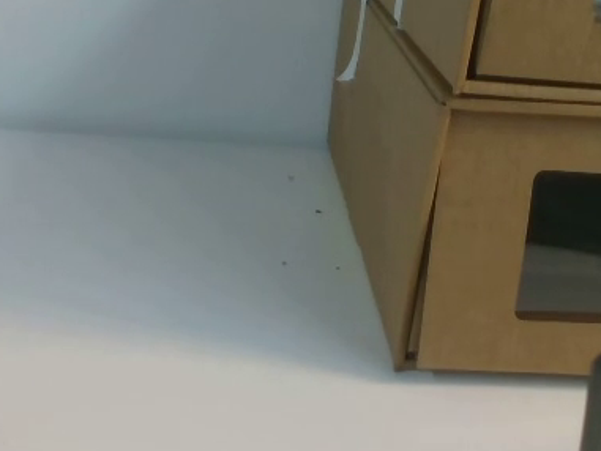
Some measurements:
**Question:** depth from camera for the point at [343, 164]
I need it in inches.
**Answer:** Roughly 26.6 inches.

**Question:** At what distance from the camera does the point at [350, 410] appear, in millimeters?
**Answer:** It's 438 millimeters away.

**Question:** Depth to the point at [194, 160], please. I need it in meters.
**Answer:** The camera is 0.716 meters from the point at [194, 160].

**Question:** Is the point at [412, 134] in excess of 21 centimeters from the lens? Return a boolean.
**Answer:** True

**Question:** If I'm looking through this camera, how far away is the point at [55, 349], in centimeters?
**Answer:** Roughly 46.2 centimeters.

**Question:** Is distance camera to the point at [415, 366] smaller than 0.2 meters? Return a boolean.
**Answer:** False

